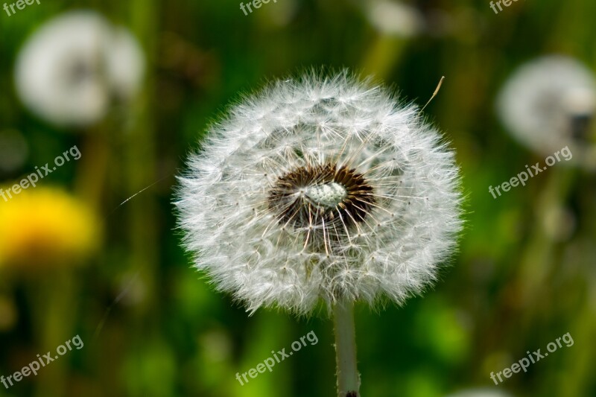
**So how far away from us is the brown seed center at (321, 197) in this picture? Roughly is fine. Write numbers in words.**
One hundred eighty-five millimetres

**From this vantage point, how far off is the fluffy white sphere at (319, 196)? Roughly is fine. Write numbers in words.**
One hundred eighty-five millimetres

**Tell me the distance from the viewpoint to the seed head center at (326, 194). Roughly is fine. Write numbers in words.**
One hundred eighty-five millimetres

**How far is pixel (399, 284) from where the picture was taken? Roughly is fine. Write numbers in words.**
One hundred eighty-three millimetres

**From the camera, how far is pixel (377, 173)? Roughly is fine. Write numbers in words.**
One hundred ninety-six millimetres

